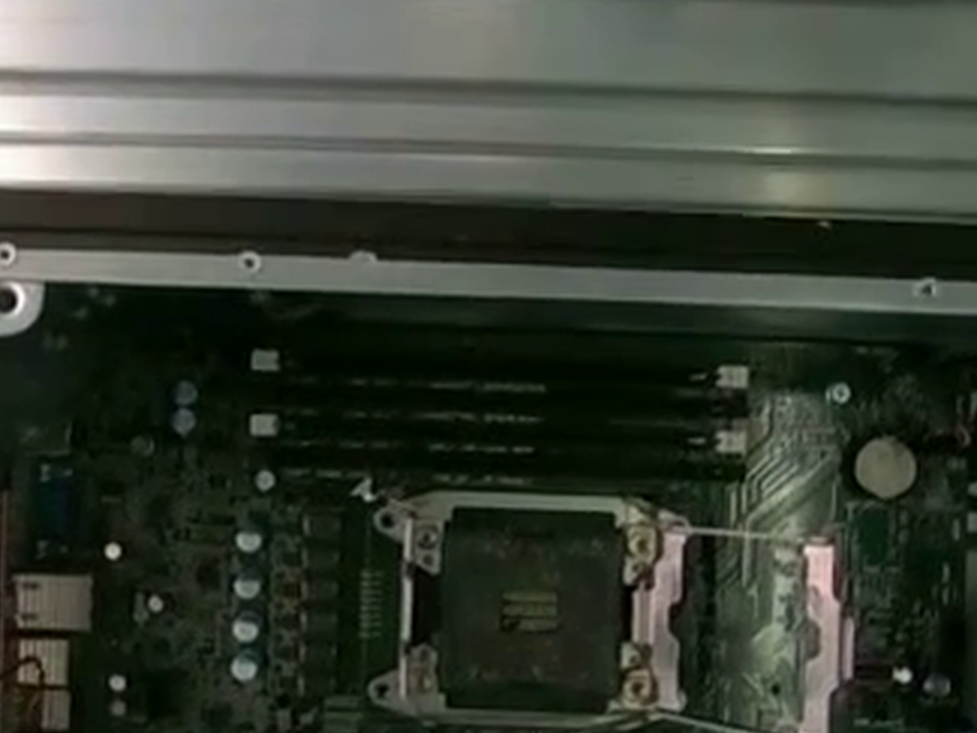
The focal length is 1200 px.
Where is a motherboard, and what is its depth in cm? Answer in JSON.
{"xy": [668, 554], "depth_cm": 37.8}
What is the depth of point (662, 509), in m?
0.386
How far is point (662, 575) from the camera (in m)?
0.380
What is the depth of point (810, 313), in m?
0.248
